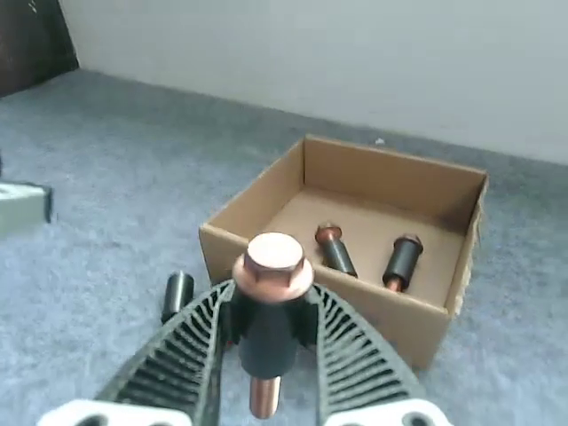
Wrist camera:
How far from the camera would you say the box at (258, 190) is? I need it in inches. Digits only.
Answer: 12.0
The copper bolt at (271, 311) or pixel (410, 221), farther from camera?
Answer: pixel (410, 221)
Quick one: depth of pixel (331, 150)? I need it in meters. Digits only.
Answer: 0.346
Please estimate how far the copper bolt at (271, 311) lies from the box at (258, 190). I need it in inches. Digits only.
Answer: 8.2
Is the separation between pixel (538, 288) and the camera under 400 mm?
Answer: yes
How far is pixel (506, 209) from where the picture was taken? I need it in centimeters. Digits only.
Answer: 34.5
